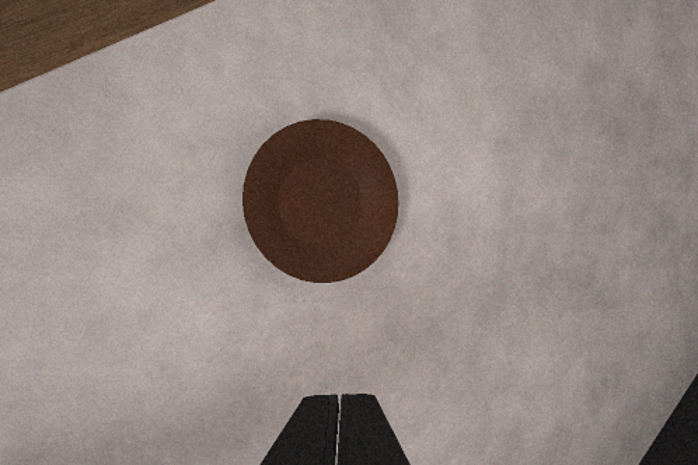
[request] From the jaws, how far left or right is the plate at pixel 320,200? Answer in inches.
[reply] 1.7 inches to the left.
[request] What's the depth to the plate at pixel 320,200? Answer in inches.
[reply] 14.8 inches.
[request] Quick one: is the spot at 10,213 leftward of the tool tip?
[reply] Yes.
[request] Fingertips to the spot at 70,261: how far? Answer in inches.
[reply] 11.6 inches.
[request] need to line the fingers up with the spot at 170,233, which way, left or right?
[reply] Left.
